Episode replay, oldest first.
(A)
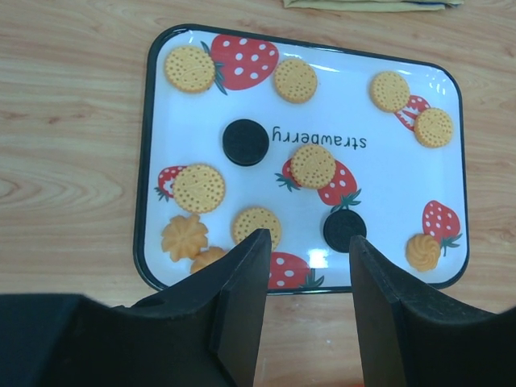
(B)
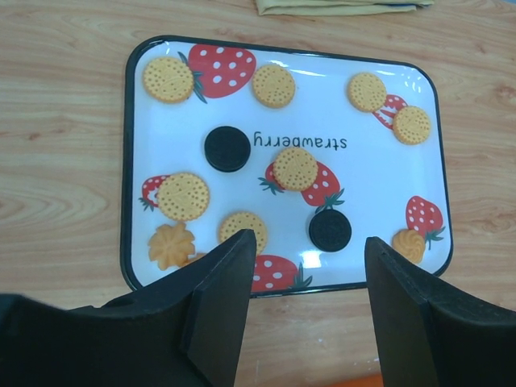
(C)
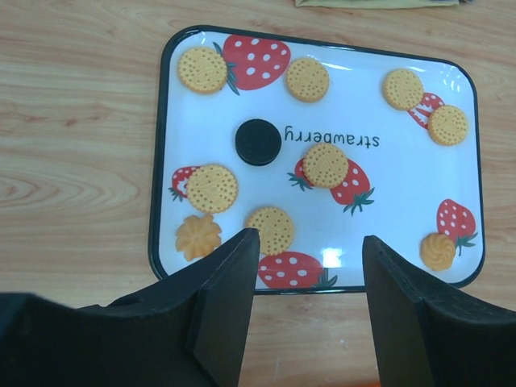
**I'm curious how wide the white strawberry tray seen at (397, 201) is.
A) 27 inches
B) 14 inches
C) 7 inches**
B

